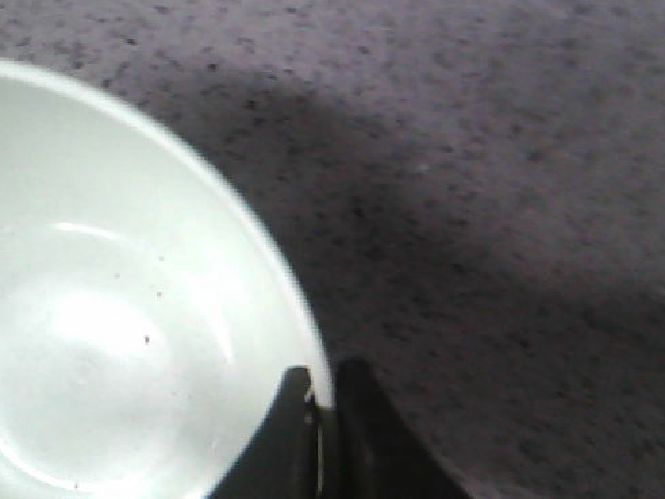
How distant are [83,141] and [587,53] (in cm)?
13.7

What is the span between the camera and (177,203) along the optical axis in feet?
0.427

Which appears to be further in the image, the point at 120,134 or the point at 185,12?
the point at 185,12

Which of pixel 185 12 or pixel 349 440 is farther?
pixel 185 12

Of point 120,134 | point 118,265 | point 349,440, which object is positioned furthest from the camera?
point 118,265

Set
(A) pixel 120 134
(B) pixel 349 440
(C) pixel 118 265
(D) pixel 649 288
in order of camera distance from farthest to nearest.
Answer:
(D) pixel 649 288 → (C) pixel 118 265 → (A) pixel 120 134 → (B) pixel 349 440

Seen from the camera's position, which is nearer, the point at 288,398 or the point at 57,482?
the point at 288,398

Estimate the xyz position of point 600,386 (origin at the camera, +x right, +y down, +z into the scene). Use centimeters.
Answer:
(7.3, 3.7, 18.5)

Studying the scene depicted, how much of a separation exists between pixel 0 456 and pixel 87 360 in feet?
0.096

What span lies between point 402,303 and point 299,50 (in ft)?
0.261

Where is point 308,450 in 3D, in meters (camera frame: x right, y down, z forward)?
(-0.003, 0.026, 0.086)

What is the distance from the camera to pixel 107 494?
152 mm

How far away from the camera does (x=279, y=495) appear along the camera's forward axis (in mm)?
75

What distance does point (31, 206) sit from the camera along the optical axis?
13.7 centimetres

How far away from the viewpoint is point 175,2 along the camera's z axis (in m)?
0.198

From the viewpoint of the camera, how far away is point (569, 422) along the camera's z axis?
0.186 metres

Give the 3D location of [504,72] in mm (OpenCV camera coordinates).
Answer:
(49, -50, 188)

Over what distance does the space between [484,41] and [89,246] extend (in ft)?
0.396

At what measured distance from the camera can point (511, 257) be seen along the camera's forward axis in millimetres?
187

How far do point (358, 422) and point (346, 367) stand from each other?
2.3 cm

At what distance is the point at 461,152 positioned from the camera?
0.189 metres

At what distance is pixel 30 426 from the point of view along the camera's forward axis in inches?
6.00

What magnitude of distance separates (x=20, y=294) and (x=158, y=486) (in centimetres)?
5.3
